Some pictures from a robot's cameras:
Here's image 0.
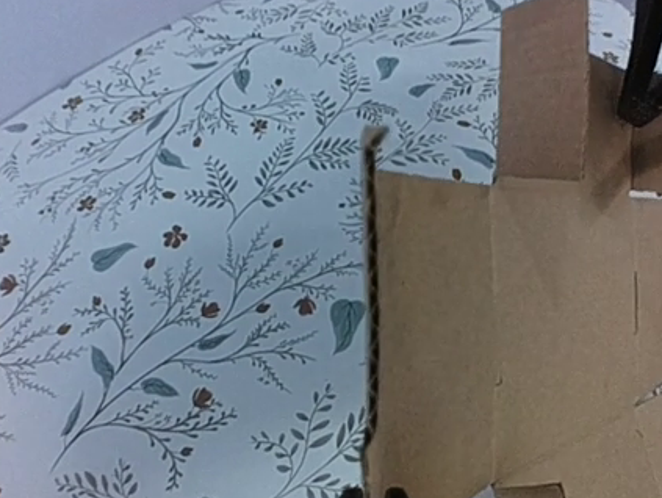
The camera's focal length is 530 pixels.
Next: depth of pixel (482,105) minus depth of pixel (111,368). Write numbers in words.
Ninety-eight millimetres
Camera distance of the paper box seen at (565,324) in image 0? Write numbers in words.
One hundred eighty-nine millimetres
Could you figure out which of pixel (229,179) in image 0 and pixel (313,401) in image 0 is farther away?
Pixel (229,179) in image 0
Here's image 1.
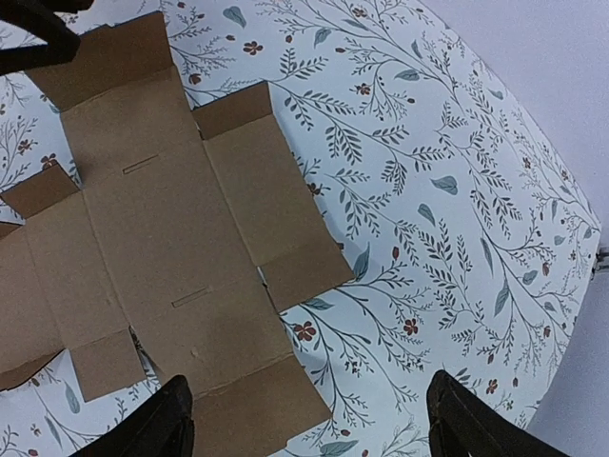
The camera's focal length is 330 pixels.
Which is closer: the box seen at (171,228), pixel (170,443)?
Pixel (170,443)
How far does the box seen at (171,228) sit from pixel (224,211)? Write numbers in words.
Forty millimetres
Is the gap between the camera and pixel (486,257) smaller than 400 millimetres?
Yes
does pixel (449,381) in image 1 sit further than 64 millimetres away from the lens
Yes
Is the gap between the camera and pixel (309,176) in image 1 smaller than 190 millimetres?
No
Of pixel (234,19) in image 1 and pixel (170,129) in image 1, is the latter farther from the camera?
No
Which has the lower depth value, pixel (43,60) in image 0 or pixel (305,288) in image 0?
Pixel (305,288) in image 0
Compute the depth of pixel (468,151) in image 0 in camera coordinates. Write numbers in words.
Three hundred fifty-nine millimetres
